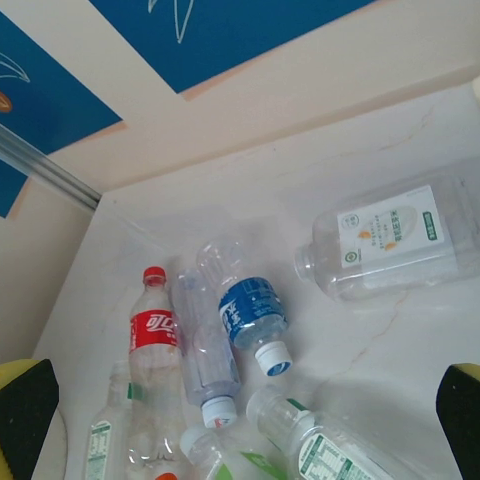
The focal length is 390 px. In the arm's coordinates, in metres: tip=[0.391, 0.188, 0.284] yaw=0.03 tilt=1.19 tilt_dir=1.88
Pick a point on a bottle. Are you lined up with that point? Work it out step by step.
Bottle: pixel (250, 309)
Going straight down, the gripper lands at: (460, 479)
Offset right in the picture: about -0.136 m
Offset up in the picture: about 0.142 m
Picture right, in the arm's axes = (cos(yaw), sin(yaw)) = (cos(0.03), sin(0.03)) = (1.000, 0.030)
Picture up, in the arm's axes = (-sin(yaw), cos(yaw)) = (-0.030, 1.000)
Move = offset right * picture right + offset up * picture up = -0.136 * (1.000, 0.030) + 0.142 * (-0.030, 1.000) = (-0.140, 0.138) m
Goal = tip + move = (0.391, 0.188) + (-0.140, 0.138) = (0.251, 0.326) m
Distance to move = sqrt((-0.140)^2 + 0.138^2) = 0.197 m
Lined up (within 0.02 m)? 0.197 >= 0.02, so no
